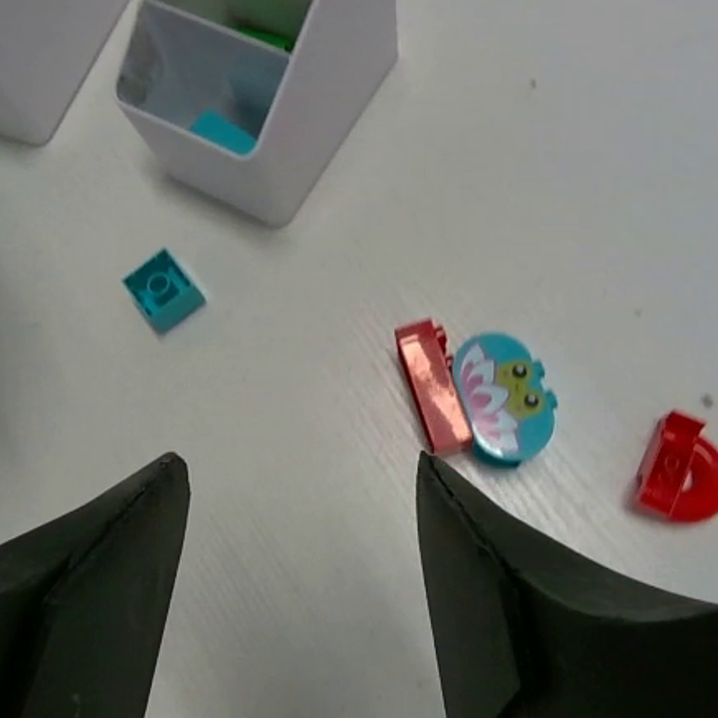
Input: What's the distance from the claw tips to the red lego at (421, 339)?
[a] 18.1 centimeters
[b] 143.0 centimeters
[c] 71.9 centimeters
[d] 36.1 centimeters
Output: a
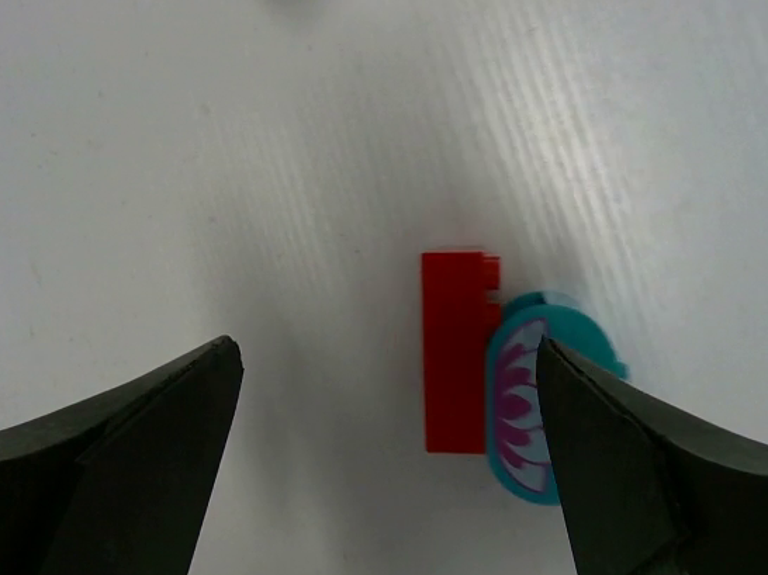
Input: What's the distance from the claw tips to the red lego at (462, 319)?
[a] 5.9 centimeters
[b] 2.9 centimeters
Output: b
